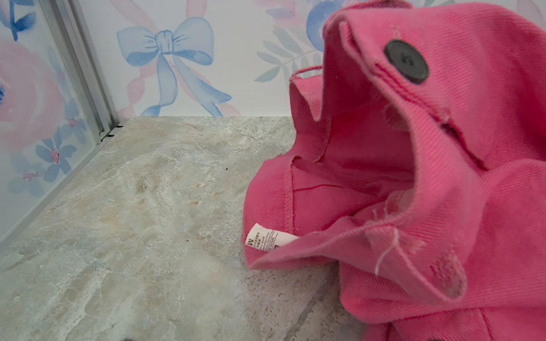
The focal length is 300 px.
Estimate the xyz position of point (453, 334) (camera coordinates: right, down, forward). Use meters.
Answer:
(0.077, 0.066, 0.124)

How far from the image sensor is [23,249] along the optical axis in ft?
0.924

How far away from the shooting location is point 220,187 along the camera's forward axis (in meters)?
0.333

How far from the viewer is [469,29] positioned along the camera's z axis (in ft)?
0.499

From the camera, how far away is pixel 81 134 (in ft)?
1.537

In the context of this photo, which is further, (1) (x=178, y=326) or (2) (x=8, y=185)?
(2) (x=8, y=185)

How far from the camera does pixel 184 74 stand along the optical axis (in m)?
0.469

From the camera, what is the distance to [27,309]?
0.230m

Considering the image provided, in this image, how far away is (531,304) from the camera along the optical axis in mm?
122

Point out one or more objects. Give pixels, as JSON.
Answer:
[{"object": "pale inner label", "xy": [268, 240]}]

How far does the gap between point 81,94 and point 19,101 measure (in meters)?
0.095

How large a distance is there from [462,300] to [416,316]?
0.021 m

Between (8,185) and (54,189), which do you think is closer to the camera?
(8,185)

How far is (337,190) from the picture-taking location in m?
0.241

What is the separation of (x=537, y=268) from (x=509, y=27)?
0.114 m

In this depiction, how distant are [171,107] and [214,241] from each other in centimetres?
29.5

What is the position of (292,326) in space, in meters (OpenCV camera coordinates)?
(0.014, 0.101, 0.203)

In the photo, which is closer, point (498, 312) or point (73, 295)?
point (498, 312)
